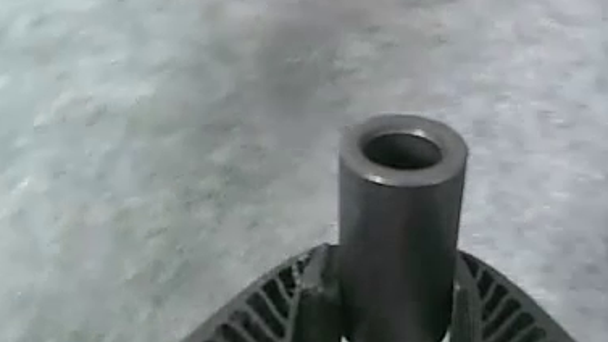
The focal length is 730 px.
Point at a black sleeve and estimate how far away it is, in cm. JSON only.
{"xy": [400, 231], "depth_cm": 11.1}
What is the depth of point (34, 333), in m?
0.24
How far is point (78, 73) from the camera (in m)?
0.28
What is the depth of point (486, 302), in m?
0.12
